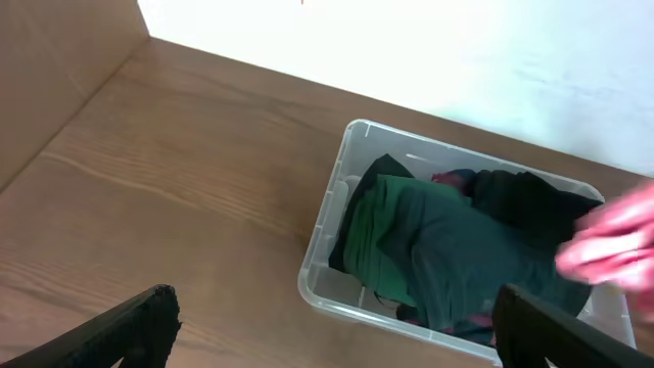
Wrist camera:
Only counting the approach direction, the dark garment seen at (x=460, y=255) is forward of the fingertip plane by 24.1 cm.
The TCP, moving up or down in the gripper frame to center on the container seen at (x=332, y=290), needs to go 28.6 cm down.
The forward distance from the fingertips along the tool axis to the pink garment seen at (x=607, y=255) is 14.8 cm.
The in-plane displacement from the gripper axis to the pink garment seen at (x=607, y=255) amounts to 23.1 cm right and 10.0 cm down.
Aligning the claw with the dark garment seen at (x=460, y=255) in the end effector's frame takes 15.4 cm right and 17.2 cm down.
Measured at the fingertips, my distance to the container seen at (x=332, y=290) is 41.6 cm.
